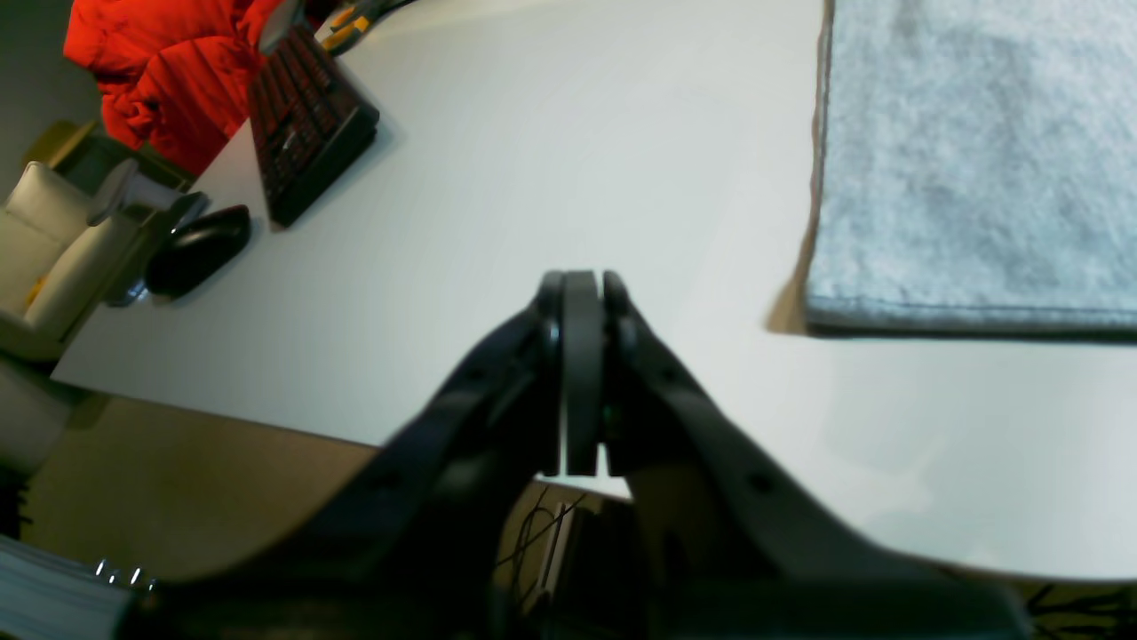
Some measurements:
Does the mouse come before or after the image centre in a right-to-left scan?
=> After.
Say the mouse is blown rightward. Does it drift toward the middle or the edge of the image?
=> The middle.
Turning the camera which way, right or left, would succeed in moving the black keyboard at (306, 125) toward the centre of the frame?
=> Left.
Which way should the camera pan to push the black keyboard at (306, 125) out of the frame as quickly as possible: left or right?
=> Right.
